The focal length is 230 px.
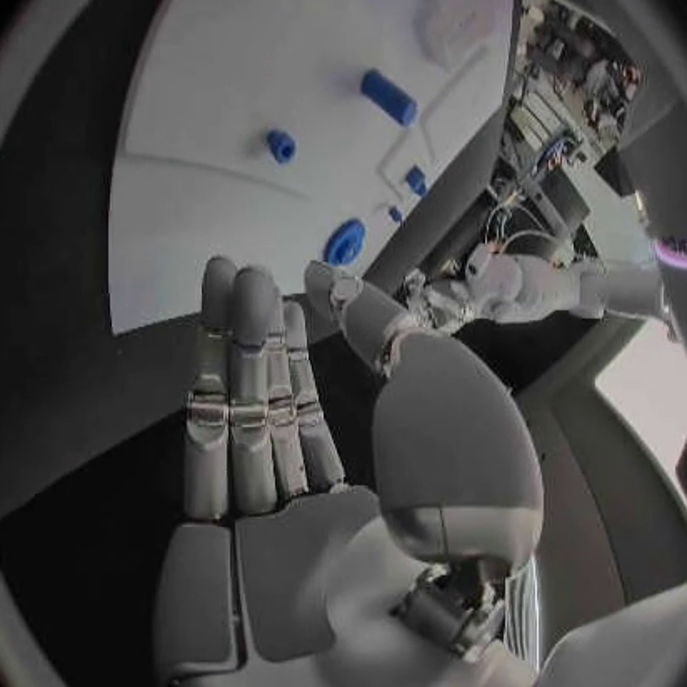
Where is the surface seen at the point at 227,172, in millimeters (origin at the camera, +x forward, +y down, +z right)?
(111, -83, -70)

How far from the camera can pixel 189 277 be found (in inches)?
5.61

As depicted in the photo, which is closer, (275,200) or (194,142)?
(194,142)

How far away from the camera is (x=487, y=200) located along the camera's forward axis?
3.732 feet

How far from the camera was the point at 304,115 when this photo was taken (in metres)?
0.116

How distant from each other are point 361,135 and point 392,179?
0.304 ft

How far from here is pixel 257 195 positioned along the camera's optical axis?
0.140 metres

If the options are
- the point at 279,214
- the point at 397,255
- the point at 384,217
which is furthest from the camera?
the point at 397,255

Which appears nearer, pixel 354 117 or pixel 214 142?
pixel 214 142

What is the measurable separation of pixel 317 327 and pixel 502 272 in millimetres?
375

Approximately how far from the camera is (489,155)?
1.270 feet

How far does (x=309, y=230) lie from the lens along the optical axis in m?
0.213

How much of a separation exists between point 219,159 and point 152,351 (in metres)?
0.150

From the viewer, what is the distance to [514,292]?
334mm

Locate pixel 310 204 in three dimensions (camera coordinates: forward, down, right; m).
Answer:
(0.187, -0.100, -0.029)

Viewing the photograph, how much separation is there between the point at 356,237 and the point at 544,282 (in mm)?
374

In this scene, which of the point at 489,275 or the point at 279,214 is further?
the point at 489,275

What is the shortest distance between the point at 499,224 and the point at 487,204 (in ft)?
0.487

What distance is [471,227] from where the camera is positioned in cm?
123.1

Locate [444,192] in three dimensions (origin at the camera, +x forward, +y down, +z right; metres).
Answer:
(0.390, -0.247, 0.201)

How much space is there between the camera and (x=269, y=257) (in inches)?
7.81

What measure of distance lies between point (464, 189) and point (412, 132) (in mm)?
373

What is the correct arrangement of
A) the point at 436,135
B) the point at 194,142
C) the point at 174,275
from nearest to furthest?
the point at 194,142 < the point at 174,275 < the point at 436,135
